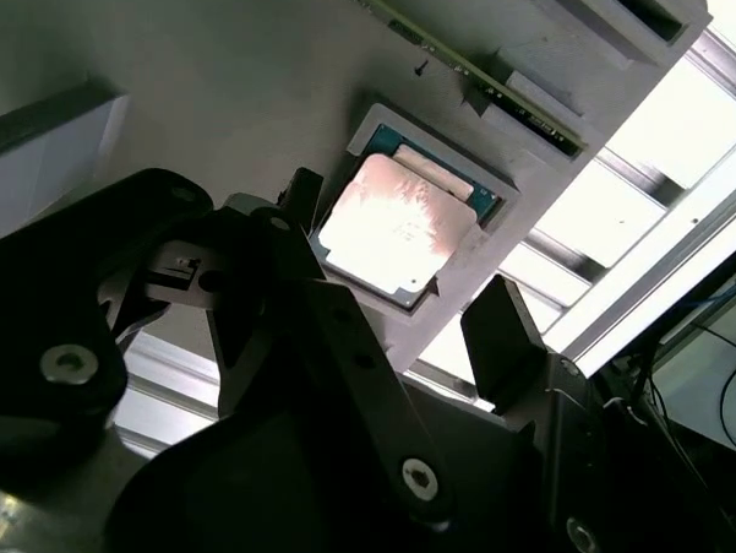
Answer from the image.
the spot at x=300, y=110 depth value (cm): 15.7
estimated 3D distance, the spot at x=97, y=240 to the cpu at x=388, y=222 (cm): 9.5
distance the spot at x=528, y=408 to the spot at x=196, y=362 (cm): 16.6
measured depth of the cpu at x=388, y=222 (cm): 16.1
